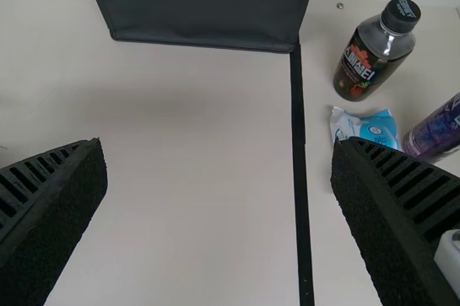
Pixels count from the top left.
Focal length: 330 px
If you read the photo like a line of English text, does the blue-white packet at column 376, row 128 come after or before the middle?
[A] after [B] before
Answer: A
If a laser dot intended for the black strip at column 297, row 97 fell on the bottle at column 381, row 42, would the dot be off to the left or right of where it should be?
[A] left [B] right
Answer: B
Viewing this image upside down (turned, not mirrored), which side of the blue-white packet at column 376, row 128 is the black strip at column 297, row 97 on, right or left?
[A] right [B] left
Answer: A
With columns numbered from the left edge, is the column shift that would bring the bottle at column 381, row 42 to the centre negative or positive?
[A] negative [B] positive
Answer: A
